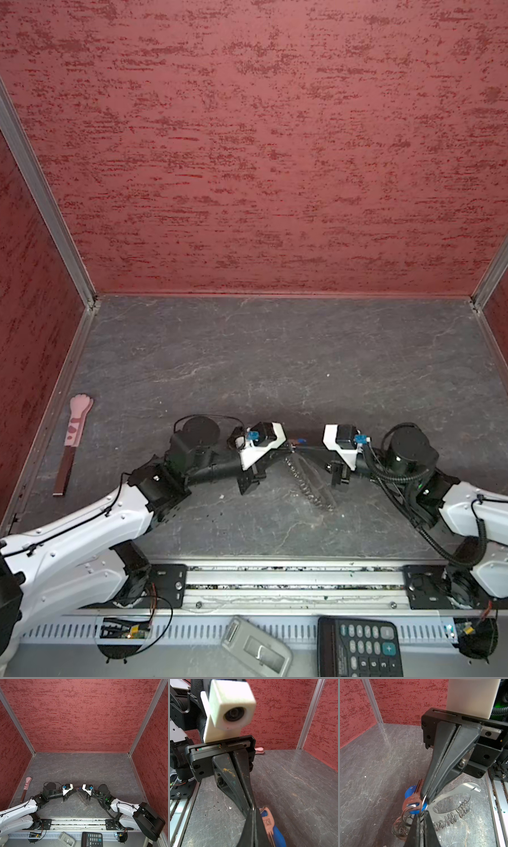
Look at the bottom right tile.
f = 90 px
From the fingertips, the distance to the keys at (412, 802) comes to 1.9 cm.
